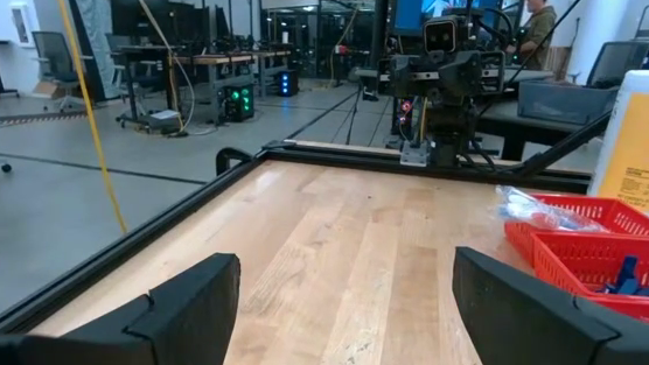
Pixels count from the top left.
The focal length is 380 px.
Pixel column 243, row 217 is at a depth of 0.55 m.
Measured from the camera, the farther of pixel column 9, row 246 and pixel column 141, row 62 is pixel column 141, row 62.
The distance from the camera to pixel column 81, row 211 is 2.37 m.
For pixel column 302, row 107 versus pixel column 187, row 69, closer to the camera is pixel column 187, row 69.
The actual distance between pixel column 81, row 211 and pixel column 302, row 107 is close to 3.31 m.
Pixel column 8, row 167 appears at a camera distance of 3.04 m.
